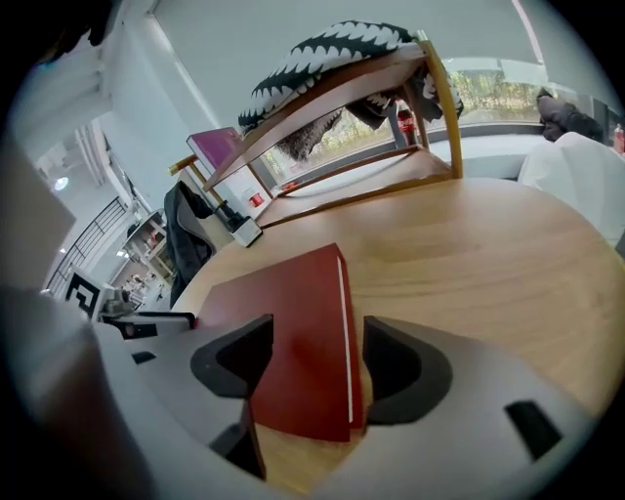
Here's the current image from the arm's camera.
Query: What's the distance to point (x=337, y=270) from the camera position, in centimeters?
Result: 14.6 centimeters.
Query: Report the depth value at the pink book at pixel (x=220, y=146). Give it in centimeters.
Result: 38.5 centimeters.
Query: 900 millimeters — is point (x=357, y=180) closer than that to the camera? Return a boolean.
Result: True
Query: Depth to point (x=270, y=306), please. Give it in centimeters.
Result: 14.9 centimeters.
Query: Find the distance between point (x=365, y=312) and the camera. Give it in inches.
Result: 5.0 inches.
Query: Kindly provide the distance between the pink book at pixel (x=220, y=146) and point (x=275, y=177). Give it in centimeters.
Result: 71.9 centimeters.
